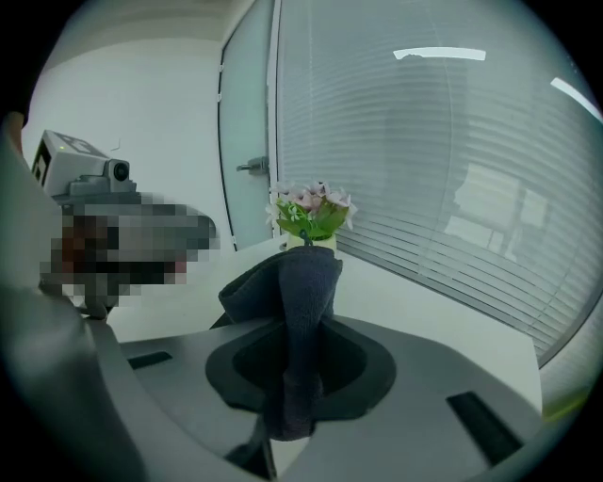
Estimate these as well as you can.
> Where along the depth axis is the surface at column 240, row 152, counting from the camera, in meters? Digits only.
0.762
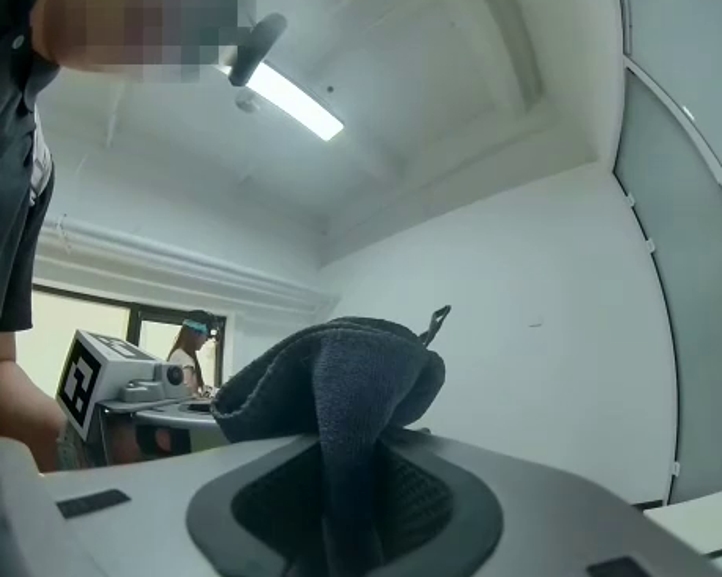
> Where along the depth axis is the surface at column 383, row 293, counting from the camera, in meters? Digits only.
2.379
